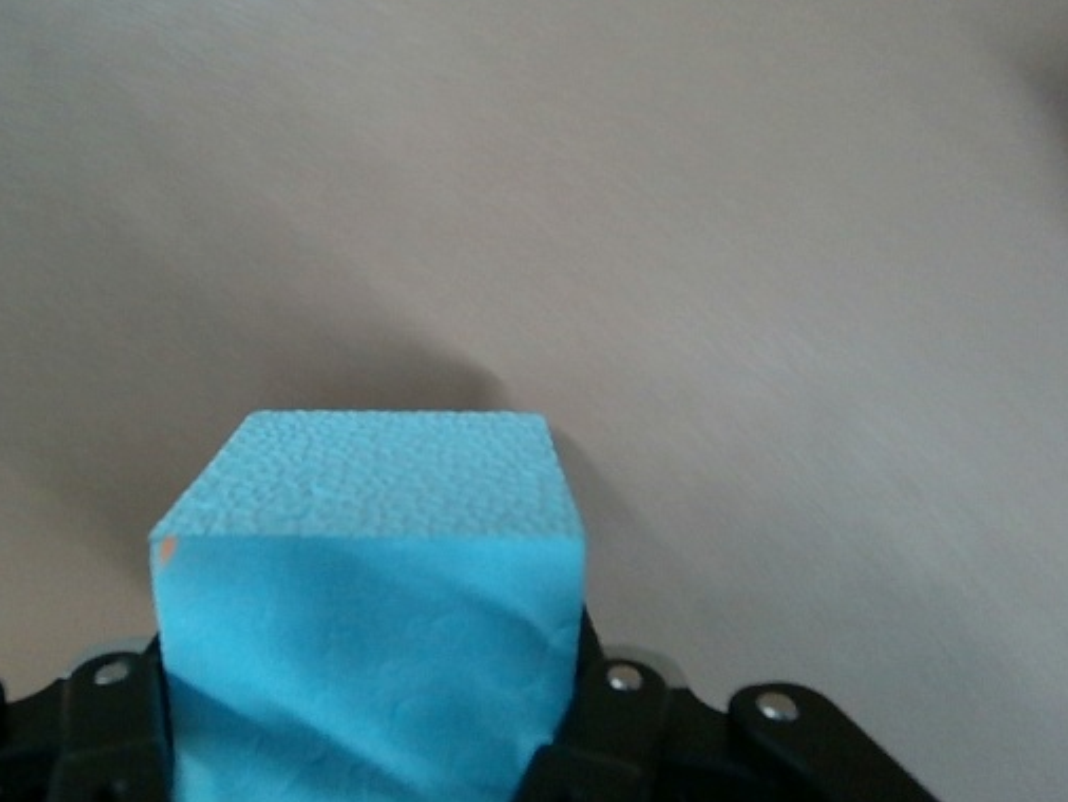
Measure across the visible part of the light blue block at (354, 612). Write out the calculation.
Physical size ≈ 5.8 cm
Edge pixels: (157, 612), (581, 612)
Size in pixels = 581 − 157 = 424 px
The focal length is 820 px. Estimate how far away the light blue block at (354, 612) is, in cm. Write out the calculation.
Distance = focal length × physical size ÷ size in pixels = 820 × 5.8 ÷ 424 = 11.2 cm
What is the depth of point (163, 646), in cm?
11.3
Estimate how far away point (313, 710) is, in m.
0.113
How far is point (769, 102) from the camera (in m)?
0.171
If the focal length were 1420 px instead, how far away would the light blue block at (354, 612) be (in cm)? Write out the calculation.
Distance = focal length × physical size ÷ size in pixels = 1420 × 5.8 ÷ 424 = 19.4 cm
